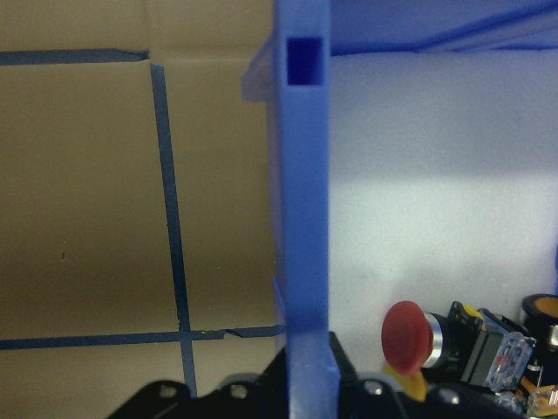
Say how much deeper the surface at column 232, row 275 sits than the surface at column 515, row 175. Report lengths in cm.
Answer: 5.8
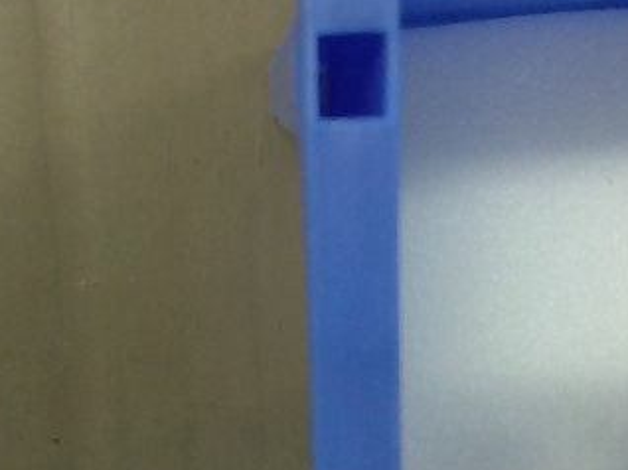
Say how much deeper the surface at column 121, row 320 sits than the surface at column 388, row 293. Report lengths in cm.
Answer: 13.5
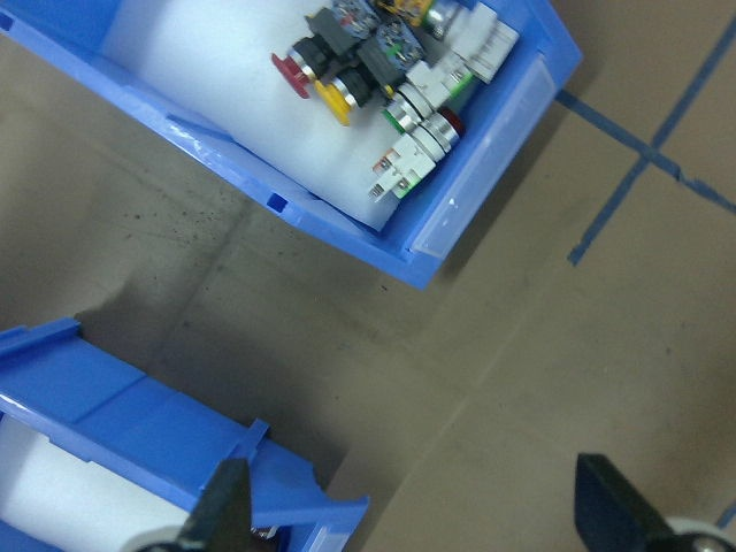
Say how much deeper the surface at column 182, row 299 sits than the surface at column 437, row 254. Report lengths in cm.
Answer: 8.3
